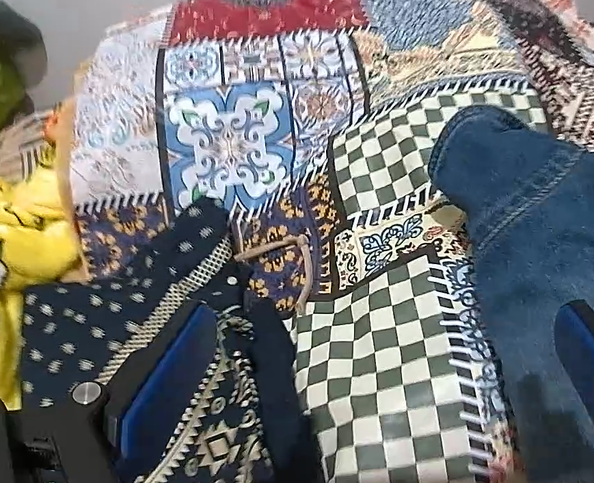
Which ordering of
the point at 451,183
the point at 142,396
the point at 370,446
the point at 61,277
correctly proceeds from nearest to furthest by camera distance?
1. the point at 142,396
2. the point at 370,446
3. the point at 451,183
4. the point at 61,277

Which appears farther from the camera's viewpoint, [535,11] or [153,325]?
[535,11]

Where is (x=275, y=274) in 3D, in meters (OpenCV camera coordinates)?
(-0.018, 0.028, 0.352)

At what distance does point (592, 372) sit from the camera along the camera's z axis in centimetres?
7.6

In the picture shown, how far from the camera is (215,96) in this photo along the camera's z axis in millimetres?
396

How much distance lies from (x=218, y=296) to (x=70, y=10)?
1.280 meters

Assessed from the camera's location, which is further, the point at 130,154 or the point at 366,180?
the point at 130,154

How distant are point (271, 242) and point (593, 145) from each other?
31.9 centimetres

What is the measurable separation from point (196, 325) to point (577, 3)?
1585 mm

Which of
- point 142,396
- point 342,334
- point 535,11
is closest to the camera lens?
point 142,396

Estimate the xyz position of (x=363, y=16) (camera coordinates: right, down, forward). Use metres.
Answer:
(0.070, -0.266, 0.442)

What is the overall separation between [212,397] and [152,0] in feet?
4.102

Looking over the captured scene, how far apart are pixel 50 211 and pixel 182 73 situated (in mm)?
197

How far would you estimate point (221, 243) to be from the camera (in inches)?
14.08

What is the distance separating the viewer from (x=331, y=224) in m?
0.330

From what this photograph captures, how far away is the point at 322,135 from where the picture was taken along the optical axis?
39.0 centimetres

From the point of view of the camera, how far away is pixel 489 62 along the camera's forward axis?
1.112 feet

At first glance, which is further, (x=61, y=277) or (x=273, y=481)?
(x=61, y=277)

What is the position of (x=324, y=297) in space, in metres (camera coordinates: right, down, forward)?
(0.018, 0.039, 0.292)

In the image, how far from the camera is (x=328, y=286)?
0.988ft

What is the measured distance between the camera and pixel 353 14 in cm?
44.4

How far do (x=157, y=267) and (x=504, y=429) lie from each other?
0.931 feet

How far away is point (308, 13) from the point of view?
0.453 metres
